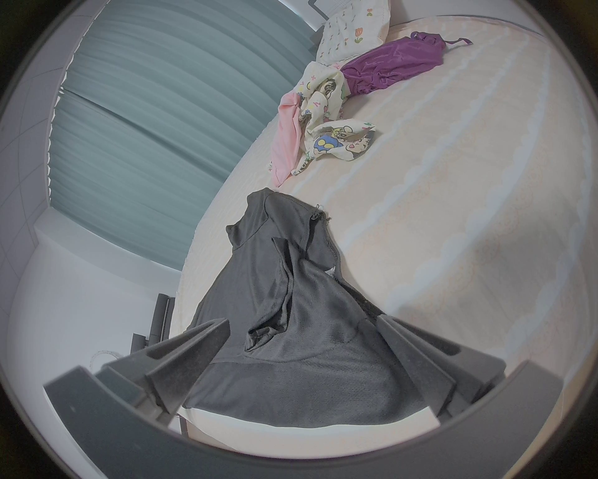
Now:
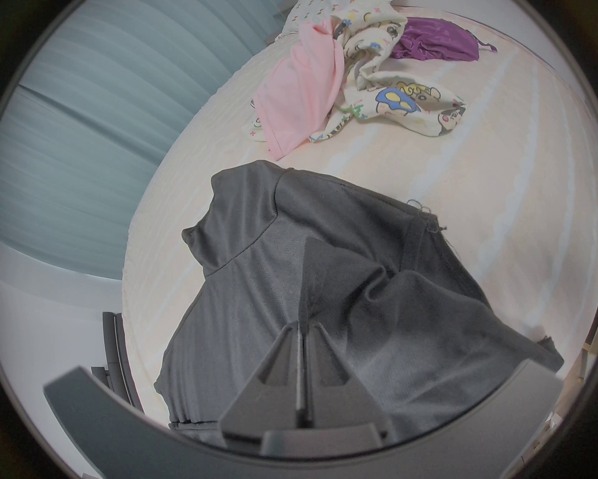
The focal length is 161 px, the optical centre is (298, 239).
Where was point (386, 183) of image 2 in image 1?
[313, 197]
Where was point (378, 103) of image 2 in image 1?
[314, 148]
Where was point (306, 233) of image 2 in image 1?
[274, 225]
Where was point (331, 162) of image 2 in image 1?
[296, 188]
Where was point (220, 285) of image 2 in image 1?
[238, 255]
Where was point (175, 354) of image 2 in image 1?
[205, 303]
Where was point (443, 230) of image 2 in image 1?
[329, 220]
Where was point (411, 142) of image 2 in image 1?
[336, 168]
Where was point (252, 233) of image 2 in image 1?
[256, 227]
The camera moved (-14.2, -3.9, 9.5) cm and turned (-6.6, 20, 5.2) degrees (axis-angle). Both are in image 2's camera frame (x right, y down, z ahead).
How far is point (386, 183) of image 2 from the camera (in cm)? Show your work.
In image 1: (313, 197)
Lens distortion: too large to triangulate
Depth by eye ~ 12.7 cm
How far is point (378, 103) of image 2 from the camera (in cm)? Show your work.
In image 1: (314, 148)
Lens distortion: too large to triangulate
Depth by eye ~ 11.4 cm
